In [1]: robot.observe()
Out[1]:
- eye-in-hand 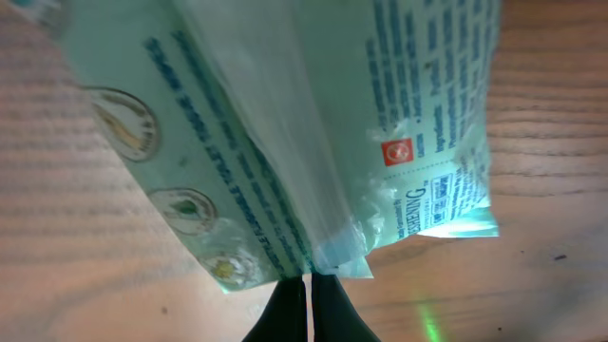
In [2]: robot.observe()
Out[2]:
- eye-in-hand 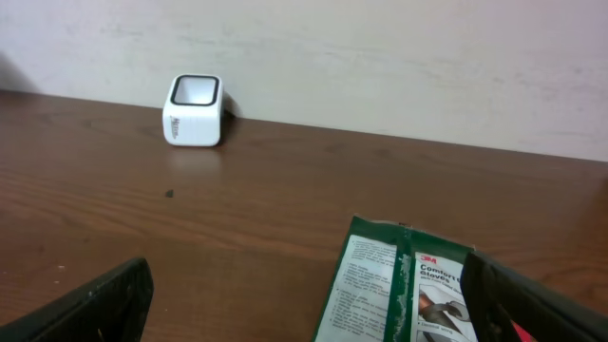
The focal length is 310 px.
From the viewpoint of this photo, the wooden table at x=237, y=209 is 381 millimetres away.
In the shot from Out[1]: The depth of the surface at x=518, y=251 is 144 millimetres.
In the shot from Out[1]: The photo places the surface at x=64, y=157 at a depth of 75 millimetres.
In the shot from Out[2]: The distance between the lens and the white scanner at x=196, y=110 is 471 millimetres.
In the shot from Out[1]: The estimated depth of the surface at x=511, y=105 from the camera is 88 millimetres.
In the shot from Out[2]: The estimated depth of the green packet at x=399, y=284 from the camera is 282 millimetres.
